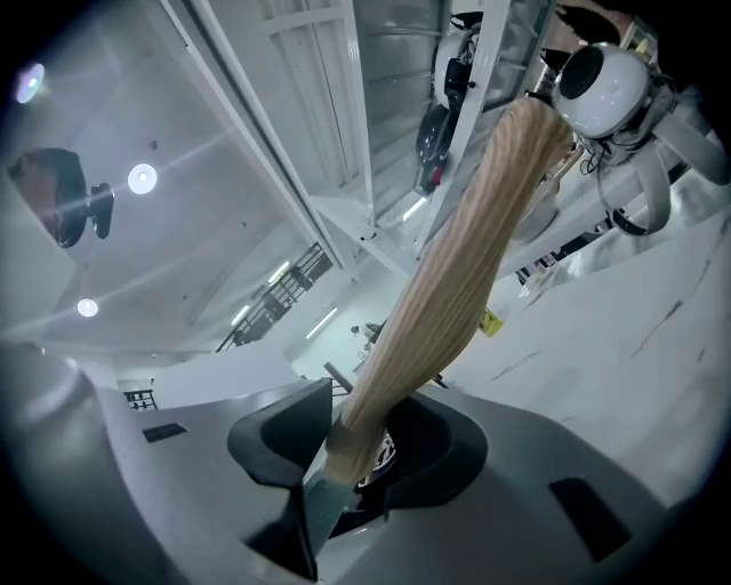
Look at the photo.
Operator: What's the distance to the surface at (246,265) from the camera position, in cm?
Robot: 509.4
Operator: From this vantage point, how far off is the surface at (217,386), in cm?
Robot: 175.2
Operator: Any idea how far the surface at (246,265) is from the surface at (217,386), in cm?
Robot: 445.3
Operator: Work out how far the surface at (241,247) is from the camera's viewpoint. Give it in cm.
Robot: 463.8
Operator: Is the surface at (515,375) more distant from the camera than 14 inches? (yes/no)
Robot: No
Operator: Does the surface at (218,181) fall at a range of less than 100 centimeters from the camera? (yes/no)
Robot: No
